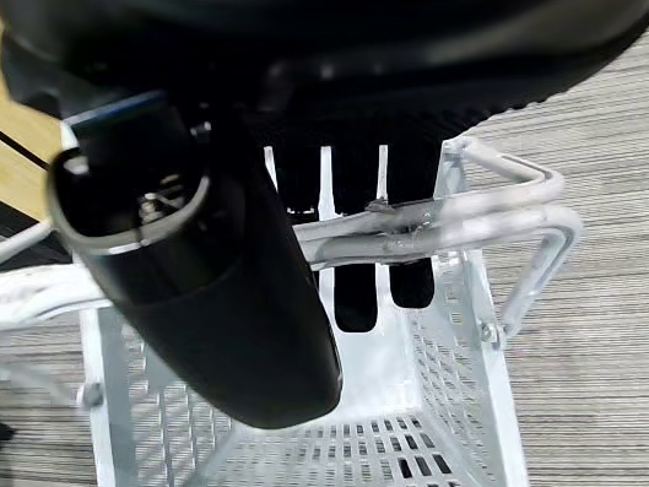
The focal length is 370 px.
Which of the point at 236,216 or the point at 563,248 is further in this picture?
the point at 563,248

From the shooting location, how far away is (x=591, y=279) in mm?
583

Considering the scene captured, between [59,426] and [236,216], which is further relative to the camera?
[59,426]

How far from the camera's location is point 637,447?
48.6 cm

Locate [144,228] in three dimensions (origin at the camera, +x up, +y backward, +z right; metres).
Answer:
(0.002, -0.056, -0.027)

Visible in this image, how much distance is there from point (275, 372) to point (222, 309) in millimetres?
23

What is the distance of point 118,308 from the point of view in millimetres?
62

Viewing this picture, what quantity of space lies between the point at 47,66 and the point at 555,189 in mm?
116

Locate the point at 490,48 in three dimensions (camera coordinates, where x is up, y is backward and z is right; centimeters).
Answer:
(2.9, -5.7, 2.5)

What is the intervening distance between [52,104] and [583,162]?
0.80 m

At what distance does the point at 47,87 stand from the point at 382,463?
0.30 m

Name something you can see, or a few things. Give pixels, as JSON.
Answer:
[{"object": "handle", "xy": [448, 227]}]

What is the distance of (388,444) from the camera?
30.0cm

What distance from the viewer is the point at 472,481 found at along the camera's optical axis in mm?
235

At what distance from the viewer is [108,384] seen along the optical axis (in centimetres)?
23.0

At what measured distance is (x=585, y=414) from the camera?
0.51 meters

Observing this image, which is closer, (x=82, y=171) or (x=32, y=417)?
(x=82, y=171)

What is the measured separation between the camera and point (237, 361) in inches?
2.79
